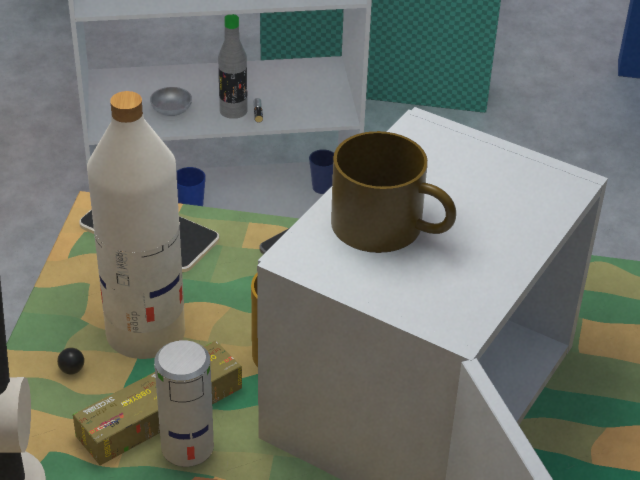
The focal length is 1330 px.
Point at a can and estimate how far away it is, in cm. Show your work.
Location: (184, 402)
Endpoints: (158, 405), (211, 401)
Size in the image = √((211 − 158)² + (405 − 401)²) = 53 px
True size ≈ 5.1 cm
Depth = focal length × true size / size in the image = 1330 × 5.1 / 53 = 128.0 cm
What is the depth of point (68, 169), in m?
3.201
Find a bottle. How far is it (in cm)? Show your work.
Location: (136, 233)
Endpoints: (94, 227), (178, 222)
Size in the image = √((178 − 94)² + (227 − 222)²) = 84 px
True size ≈ 8.5 cm
Depth = focal length × true size / size in the image = 1330 × 8.5 / 84 = 134.6 cm
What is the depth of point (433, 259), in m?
1.226
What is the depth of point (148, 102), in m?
2.888
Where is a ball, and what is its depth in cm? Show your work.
Location: (70, 361)
Endpoints: (57, 361), (83, 361)
Size in the image = 83 − 57 = 26 px
True size ≈ 2.7 cm
Depth = focal length × true size / size in the image = 1330 × 2.7 / 26 = 138.1 cm
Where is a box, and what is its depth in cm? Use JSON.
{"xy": [139, 409], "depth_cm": 134.8}
